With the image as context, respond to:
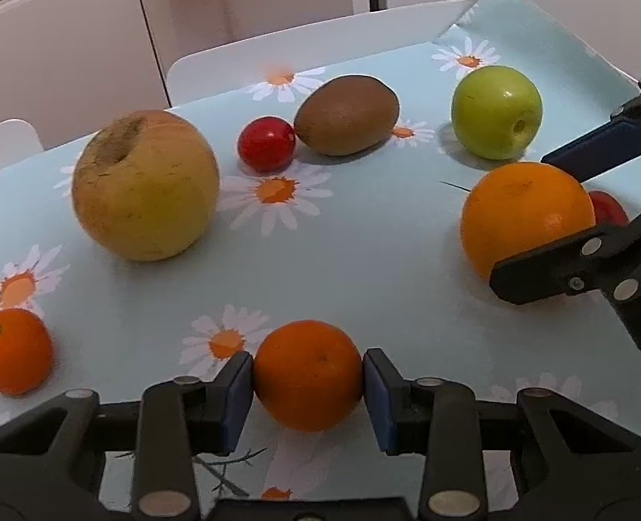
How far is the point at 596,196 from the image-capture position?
20.2cm

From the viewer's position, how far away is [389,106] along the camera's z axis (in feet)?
0.895

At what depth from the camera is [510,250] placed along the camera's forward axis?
174mm

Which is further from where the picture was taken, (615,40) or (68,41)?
(68,41)

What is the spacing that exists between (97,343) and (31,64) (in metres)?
1.111

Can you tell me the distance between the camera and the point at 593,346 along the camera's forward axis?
0.178 m

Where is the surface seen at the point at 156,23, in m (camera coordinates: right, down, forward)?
(-0.395, -0.573, 1.046)

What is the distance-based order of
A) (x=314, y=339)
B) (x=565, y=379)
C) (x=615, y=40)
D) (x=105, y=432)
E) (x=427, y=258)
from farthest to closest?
(x=615, y=40)
(x=427, y=258)
(x=565, y=379)
(x=314, y=339)
(x=105, y=432)

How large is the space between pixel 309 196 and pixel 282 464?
14.4cm

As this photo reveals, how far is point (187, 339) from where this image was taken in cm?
20.1

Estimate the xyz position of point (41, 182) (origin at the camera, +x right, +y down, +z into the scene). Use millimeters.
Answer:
(-191, -53, 295)

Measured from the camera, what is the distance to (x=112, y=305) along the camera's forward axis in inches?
8.56

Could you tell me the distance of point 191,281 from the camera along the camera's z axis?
0.224 m

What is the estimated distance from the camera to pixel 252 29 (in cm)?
87.5

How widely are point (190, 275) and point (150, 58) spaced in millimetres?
1079

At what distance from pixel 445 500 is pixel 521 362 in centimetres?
13.2

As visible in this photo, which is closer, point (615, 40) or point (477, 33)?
point (477, 33)

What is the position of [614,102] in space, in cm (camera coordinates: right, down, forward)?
(19.5, -10.3, 27.1)

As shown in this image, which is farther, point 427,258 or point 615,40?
point 615,40

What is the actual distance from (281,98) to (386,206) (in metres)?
0.137

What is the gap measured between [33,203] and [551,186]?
0.971 ft

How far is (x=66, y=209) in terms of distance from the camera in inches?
10.70

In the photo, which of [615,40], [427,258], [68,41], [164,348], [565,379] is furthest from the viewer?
[68,41]
